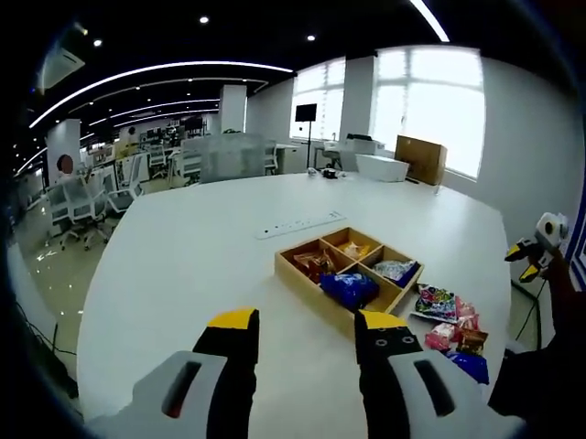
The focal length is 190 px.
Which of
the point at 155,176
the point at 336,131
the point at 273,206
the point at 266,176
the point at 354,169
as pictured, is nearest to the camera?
the point at 273,206

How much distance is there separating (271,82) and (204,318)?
586.6 centimetres

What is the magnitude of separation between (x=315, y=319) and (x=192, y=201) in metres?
0.617

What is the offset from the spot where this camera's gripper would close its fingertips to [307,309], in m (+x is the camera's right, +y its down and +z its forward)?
(0.008, 0.083, 0.148)

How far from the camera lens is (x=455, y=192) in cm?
133.1

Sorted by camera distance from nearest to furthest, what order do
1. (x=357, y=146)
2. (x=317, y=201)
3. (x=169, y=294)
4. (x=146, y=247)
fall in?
(x=169, y=294) < (x=146, y=247) < (x=317, y=201) < (x=357, y=146)

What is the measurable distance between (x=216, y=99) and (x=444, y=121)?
241.57 inches

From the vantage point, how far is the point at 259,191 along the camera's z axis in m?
0.777

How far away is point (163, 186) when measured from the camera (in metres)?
3.355

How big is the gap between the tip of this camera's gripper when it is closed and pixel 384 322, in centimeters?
6.2

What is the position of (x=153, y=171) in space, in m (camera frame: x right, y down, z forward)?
(-3.960, -1.333, 3.773)

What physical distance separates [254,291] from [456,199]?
1439 mm

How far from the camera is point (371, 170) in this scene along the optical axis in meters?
1.246

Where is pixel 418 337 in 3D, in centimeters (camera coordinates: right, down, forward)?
(17.5, 17.6, 21.4)

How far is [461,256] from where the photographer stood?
0.417 m

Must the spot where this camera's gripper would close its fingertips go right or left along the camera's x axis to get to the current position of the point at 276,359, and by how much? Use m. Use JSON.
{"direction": "left", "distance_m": 0.032}

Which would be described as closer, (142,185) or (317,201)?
(317,201)

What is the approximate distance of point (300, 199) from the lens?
71.7 centimetres

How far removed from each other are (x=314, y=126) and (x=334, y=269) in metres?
3.890

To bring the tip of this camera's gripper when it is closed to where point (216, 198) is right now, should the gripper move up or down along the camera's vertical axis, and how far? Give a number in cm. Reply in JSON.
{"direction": "up", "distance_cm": 14.3}

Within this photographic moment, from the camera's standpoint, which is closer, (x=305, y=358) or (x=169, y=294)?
(x=305, y=358)

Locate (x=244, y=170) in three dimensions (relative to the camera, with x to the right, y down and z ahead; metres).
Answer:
(-0.388, -0.339, 1.191)

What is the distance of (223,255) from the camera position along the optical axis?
1.224 ft

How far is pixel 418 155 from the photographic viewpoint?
145.9 centimetres

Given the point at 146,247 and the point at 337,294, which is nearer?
the point at 337,294

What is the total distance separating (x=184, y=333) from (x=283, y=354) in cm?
14.2

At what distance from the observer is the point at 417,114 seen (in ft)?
6.332
